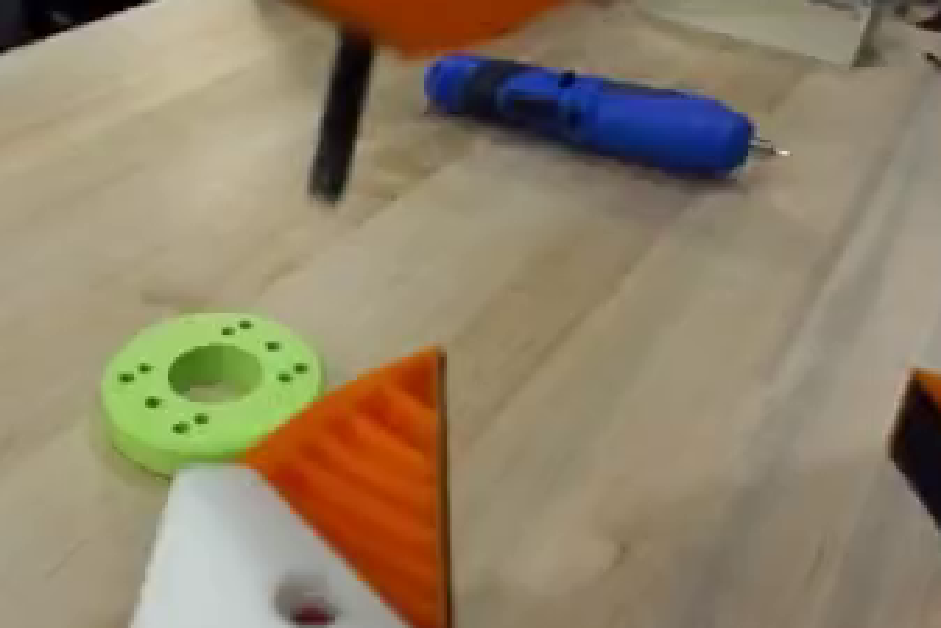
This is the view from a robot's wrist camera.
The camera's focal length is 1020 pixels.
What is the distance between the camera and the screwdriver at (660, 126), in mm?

605 mm

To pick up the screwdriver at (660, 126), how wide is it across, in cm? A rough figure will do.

4 cm

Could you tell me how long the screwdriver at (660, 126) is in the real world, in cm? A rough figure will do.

24 cm

